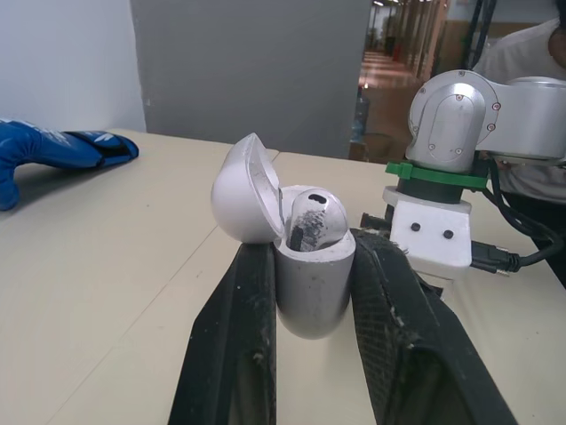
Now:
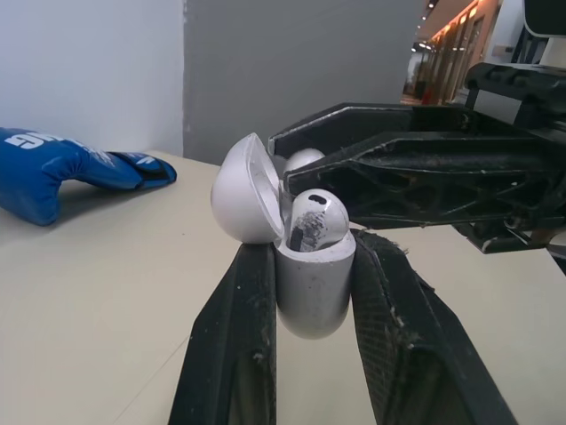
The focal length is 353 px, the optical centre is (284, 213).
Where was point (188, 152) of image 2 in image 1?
[152, 126]
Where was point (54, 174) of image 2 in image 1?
[6, 157]
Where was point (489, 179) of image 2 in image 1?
moved
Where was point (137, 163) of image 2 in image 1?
[95, 140]
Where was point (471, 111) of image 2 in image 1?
moved
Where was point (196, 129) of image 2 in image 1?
[157, 102]
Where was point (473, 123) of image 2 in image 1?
moved
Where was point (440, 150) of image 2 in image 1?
moved
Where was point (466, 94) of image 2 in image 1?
moved
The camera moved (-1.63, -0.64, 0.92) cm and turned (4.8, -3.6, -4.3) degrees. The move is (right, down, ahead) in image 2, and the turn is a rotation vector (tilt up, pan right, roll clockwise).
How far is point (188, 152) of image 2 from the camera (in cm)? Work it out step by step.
Same point in image 1: (152, 126)
Lens distortion: small
With the camera's turn undone = (152, 126) rotated by (-4.8, 3.6, 4.3) degrees = (184, 150)
Parallax in x = 184 - 188 = -4 px, too small to triangulate
Estimated depth ≈ 89.2 cm
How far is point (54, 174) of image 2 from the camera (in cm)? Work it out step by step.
Same point in image 1: (6, 157)
Lens distortion: small
With the camera's turn undone = (6, 157) rotated by (-4.8, 3.6, 4.3) degrees = (47, 170)
Parallax in x = 47 - 54 = -7 px, too small to triangulate
Estimated depth ≈ 37.6 cm
